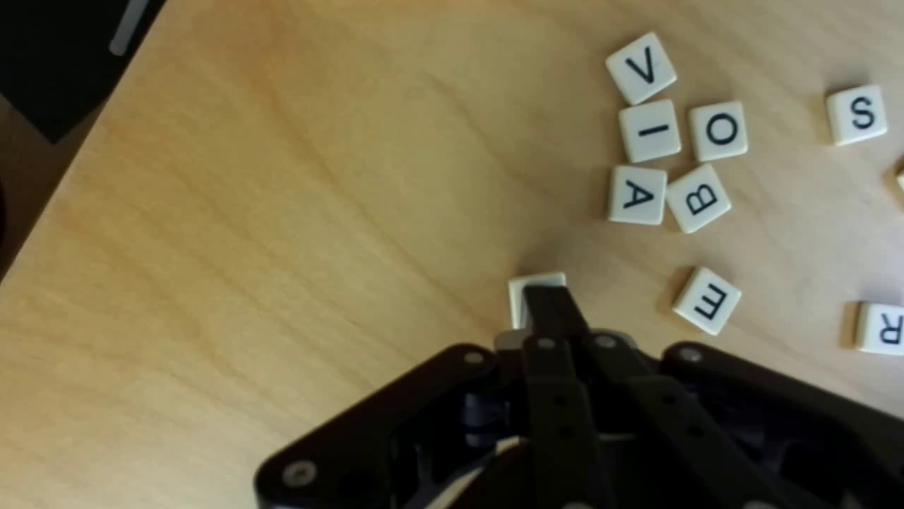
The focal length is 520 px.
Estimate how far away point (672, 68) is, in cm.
17.6
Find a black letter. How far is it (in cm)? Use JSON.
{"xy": [861, 100], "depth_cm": 18.5}
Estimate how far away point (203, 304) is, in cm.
16.6
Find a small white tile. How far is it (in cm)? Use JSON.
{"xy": [638, 64], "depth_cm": 17.4}
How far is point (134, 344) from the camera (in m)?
0.16
